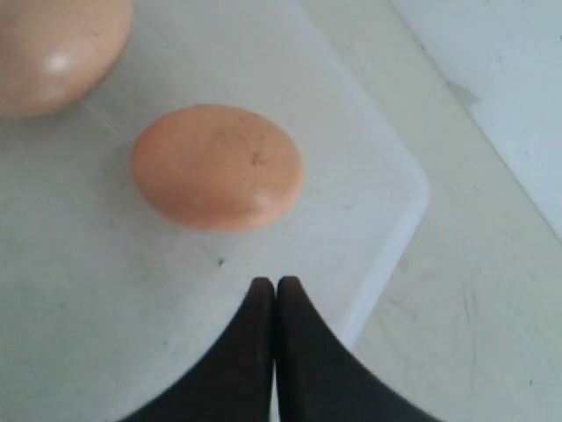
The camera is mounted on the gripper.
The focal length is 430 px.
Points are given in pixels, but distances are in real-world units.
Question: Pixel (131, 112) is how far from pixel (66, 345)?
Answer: 7.7 cm

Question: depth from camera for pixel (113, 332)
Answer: 14.1 cm

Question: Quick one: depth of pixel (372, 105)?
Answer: 22.5 cm

